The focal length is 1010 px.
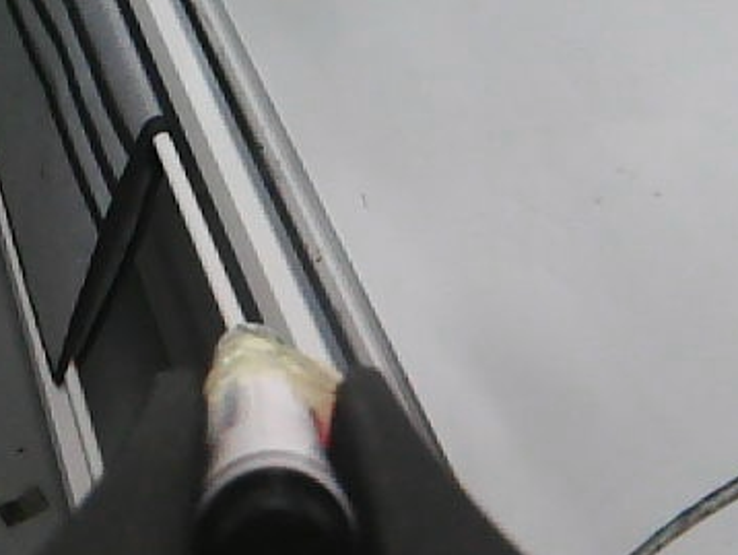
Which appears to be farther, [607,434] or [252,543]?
[607,434]

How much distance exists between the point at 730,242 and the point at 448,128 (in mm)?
110

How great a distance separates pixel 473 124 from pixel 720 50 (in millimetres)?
93

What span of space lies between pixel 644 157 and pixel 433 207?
0.302 feet

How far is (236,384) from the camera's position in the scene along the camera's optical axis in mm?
128

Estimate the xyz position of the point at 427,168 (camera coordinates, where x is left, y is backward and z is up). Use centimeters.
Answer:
(-2.0, -35.0, 3.8)

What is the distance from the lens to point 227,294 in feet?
1.660

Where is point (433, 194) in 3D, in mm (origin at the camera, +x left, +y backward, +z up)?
(-22, -349, 28)

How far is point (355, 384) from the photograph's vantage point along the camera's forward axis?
110 mm

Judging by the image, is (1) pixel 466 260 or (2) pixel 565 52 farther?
(1) pixel 466 260

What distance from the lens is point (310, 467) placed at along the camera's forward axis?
9.6cm

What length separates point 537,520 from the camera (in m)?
0.330

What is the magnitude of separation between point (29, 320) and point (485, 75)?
56.9cm

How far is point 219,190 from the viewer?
1.568ft

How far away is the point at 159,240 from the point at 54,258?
0.508 ft

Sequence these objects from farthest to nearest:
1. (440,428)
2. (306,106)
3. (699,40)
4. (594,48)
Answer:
(306,106), (440,428), (594,48), (699,40)

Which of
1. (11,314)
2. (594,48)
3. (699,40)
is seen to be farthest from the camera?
(11,314)

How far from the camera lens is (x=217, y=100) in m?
0.499

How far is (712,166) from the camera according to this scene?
0.256 m

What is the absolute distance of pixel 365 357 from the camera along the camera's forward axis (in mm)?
391

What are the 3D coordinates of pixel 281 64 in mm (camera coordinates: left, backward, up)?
(37, -425, 91)

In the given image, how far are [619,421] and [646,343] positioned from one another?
2.6cm

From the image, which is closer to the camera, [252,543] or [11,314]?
[252,543]
